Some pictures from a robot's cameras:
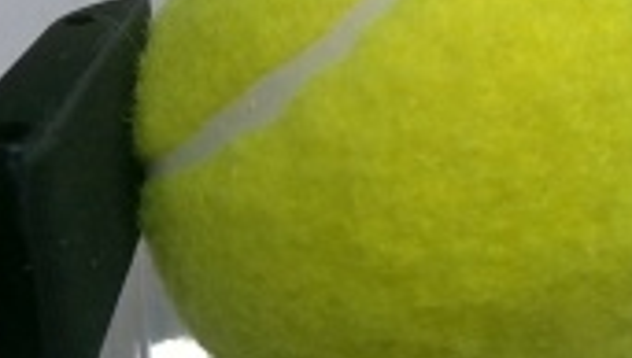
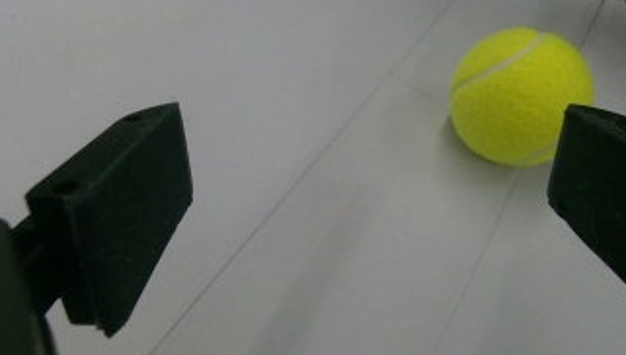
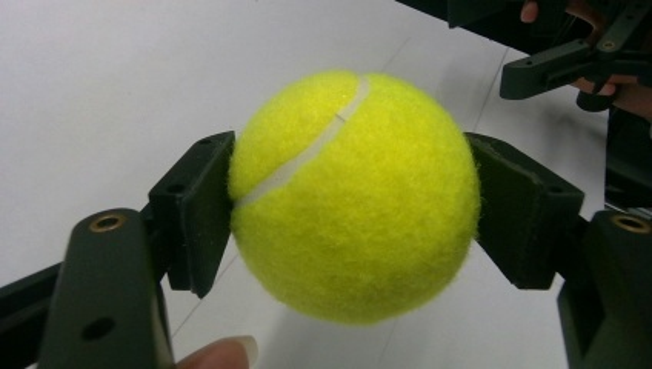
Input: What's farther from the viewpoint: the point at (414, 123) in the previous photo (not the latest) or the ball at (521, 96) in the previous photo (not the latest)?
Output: It's the point at (414, 123) in the previous photo (not the latest).
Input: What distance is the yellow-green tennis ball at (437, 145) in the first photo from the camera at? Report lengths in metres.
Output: The camera is 0.072 m from the yellow-green tennis ball at (437, 145) in the first photo.
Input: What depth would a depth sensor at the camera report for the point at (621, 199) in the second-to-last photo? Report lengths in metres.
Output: 0.075 m from the camera.
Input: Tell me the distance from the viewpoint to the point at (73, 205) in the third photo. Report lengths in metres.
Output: I'd estimate 0.185 m.
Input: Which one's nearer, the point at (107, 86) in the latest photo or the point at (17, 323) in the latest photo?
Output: The point at (17, 323) in the latest photo is nearer.
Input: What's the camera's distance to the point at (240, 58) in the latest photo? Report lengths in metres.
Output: The depth is 0.280 m.
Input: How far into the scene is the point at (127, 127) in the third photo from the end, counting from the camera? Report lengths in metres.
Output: Maybe 0.095 m.
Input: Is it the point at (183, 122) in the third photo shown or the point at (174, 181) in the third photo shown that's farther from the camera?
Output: That would be the point at (183, 122) in the third photo shown.
